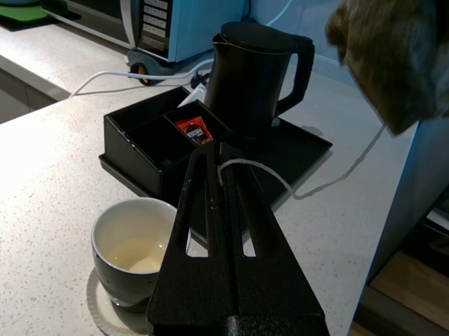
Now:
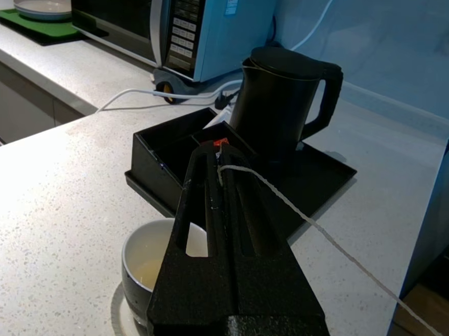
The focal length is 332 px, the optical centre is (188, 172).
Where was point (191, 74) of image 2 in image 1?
[165, 54]
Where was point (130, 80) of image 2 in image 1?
[104, 63]
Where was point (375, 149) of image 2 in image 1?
[351, 122]
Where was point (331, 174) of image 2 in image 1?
[308, 148]
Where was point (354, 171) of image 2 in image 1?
[330, 144]
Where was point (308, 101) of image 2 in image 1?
[281, 75]
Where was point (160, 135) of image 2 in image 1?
[132, 116]
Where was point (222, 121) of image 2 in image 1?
[196, 99]
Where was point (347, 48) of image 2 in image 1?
[323, 22]
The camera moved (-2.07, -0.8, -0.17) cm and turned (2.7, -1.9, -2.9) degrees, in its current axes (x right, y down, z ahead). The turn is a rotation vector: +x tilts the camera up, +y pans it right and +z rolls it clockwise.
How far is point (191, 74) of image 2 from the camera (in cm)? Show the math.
In image 1: (165, 54)
Lens distortion: small
With the camera's turn undone = (165, 54) rotated by (-2.7, 1.9, 2.9) degrees = (182, 71)
Disparity in x = 182 - 191 = -9 px, too small to triangulate
Estimated depth ≈ 76.9 cm
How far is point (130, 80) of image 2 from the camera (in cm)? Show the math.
In image 1: (104, 63)
Lens distortion: small
With the camera's turn undone = (104, 63) rotated by (-2.7, 1.9, 2.9) degrees = (122, 77)
Disparity in x = 122 - 130 = -8 px, too small to triangulate
Estimated depth ≈ 81.6 cm
